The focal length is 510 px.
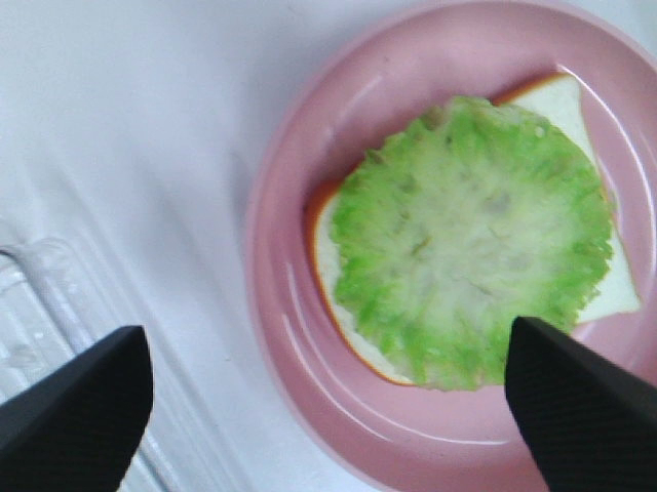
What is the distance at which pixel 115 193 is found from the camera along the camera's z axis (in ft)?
0.689

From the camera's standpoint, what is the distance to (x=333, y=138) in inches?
8.35

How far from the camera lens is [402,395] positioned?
0.772 ft

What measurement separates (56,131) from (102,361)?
139mm

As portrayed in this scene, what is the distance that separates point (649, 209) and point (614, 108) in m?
0.052

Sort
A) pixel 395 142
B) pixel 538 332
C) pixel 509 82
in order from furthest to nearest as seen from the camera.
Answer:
pixel 509 82, pixel 395 142, pixel 538 332

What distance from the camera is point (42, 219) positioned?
20.6 cm

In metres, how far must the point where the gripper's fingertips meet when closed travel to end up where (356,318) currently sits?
0.086

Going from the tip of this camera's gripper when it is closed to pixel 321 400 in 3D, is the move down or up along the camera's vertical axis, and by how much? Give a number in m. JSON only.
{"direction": "down", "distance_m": 0.044}

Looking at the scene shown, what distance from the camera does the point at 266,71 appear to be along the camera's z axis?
21.3cm

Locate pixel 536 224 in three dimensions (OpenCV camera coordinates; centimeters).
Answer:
(8.7, 0.0, 21.1)

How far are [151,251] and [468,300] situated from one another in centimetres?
13.5

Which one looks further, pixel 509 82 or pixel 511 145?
pixel 509 82

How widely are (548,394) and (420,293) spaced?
10.5cm

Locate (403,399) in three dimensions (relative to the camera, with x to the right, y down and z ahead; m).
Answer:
(0.036, 0.081, 0.236)

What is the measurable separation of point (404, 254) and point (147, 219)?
0.355ft

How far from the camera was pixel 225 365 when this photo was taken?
0.745 ft

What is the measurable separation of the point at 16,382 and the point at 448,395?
0.619 ft

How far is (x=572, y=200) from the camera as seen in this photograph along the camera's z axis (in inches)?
8.17

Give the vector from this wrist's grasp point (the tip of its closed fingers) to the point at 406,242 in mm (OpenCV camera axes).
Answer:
(32, -24, 81)

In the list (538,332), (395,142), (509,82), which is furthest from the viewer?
(509,82)

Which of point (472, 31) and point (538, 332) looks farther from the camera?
point (472, 31)

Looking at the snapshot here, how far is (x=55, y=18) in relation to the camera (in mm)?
197

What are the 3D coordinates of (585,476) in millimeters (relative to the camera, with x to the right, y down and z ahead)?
(46, 45, 90)

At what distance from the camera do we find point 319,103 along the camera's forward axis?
20.1 cm

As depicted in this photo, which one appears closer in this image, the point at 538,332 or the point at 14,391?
the point at 538,332

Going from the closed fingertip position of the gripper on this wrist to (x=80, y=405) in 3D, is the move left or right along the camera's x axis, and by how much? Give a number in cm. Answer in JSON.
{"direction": "left", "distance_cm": 4.3}
